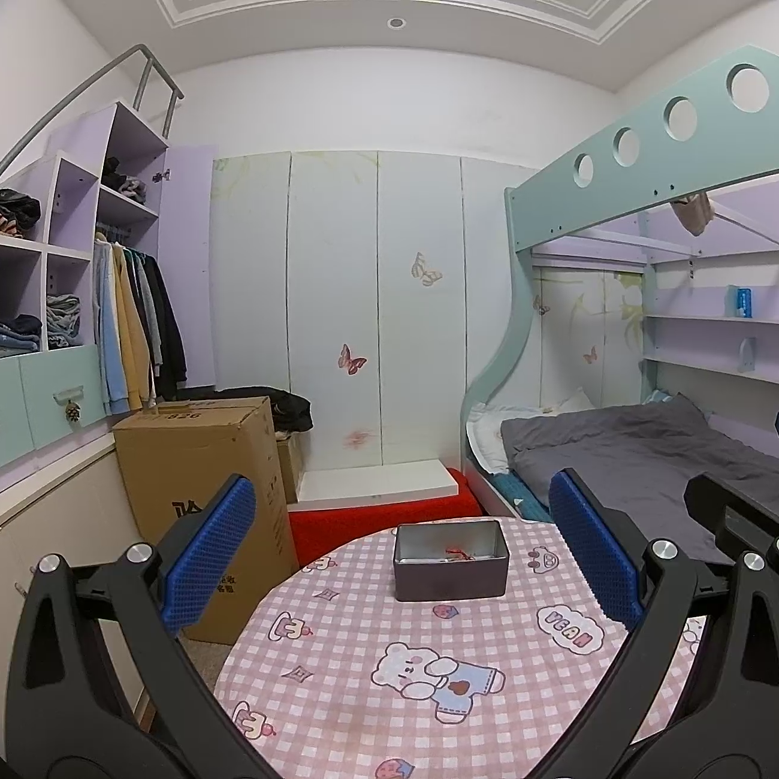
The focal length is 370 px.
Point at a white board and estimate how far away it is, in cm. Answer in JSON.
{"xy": [418, 187], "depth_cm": 152.4}
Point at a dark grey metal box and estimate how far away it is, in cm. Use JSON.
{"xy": [461, 569], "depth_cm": 39.1}
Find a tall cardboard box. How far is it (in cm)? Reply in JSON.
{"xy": [178, 453], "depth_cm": 82.1}
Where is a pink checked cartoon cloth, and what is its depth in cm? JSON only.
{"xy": [341, 680], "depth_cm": 27.1}
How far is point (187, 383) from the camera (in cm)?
137.5
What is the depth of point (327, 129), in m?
1.43
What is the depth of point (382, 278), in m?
1.55
